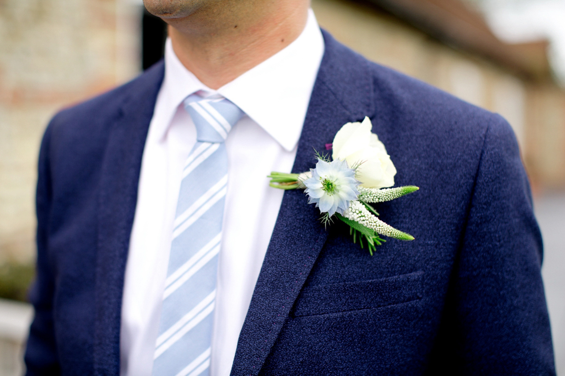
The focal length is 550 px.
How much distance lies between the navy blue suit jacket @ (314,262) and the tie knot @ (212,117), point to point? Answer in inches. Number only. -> 7.1
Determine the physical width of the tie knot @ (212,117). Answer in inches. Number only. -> 1.9
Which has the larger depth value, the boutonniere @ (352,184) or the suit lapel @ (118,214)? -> suit lapel
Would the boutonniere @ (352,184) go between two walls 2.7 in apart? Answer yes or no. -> no
